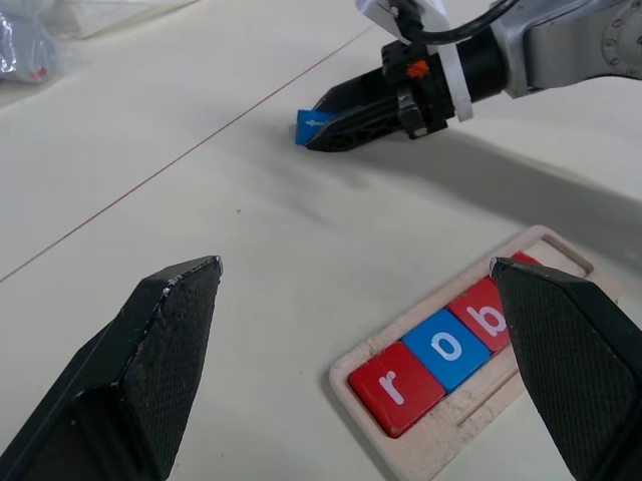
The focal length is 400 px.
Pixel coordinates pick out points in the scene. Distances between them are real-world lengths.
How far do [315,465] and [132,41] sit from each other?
0.404m

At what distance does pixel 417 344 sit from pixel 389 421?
0.039 meters

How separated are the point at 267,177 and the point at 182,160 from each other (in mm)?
62

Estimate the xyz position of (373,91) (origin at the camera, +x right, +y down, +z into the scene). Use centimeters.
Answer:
(3.7, -10.3, 27.1)

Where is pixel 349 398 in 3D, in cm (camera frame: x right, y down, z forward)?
(1.3, 6.7, 17.0)

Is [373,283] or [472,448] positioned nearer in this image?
[472,448]

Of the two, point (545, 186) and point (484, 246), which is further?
point (545, 186)

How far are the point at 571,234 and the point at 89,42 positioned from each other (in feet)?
1.445

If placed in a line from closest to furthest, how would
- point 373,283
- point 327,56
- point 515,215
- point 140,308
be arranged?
point 140,308, point 373,283, point 515,215, point 327,56

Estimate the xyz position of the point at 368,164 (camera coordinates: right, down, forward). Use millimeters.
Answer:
(34, -54, 276)

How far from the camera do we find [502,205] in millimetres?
252

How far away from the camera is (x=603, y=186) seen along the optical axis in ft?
0.888

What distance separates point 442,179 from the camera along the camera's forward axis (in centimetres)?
26.7

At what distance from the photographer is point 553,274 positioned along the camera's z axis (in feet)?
0.275

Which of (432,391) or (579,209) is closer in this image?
(432,391)

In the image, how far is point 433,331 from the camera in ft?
0.621

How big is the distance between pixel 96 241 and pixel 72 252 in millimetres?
14

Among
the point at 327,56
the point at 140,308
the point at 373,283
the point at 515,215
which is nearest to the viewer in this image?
the point at 140,308

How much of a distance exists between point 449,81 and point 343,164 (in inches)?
3.33

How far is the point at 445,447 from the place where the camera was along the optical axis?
15.9 cm

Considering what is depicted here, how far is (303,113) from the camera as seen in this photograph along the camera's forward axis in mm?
283

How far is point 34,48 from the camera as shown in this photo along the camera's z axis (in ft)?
1.028

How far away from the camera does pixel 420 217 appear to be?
24.8cm
